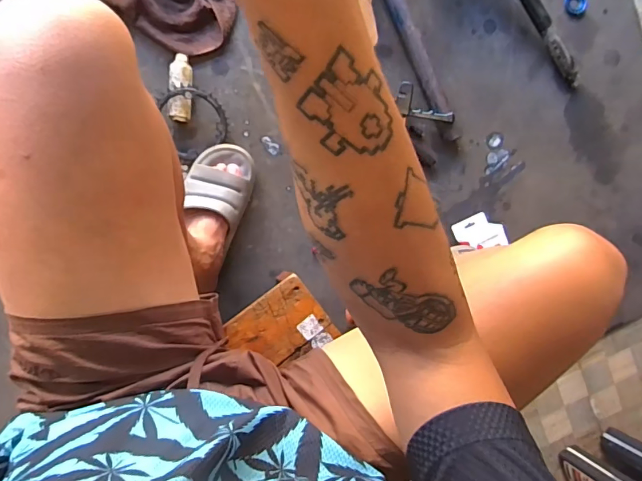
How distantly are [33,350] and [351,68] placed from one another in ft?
1.295

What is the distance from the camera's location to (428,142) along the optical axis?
923mm

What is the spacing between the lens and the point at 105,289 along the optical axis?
0.405 metres

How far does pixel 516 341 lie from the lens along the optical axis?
373mm

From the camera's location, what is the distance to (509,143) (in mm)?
936

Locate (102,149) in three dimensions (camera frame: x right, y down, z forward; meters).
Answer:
(-0.181, -0.074, 0.378)

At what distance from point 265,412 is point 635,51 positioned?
1.106 meters

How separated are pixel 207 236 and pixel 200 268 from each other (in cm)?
6.7

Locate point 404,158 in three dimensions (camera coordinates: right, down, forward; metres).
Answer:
(0.044, -0.043, 0.229)

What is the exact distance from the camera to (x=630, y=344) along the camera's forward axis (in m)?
0.951

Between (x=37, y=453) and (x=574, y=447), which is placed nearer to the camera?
(x=37, y=453)

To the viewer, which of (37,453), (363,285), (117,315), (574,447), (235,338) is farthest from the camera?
(574,447)

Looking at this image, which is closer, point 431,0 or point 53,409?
point 53,409

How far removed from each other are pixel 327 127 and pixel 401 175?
4.7 cm

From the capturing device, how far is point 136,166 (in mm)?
403

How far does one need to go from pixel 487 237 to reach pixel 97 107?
729 millimetres

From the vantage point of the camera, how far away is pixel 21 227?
37.4 cm

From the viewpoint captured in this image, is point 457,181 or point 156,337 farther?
point 457,181

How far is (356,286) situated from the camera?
25.8 centimetres

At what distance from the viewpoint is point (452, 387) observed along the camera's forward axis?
248 millimetres

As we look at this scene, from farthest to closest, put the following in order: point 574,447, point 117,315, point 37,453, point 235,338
point 574,447, point 235,338, point 117,315, point 37,453

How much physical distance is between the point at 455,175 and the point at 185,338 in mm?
670

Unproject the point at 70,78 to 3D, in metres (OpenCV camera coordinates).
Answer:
(-0.191, -0.123, 0.354)
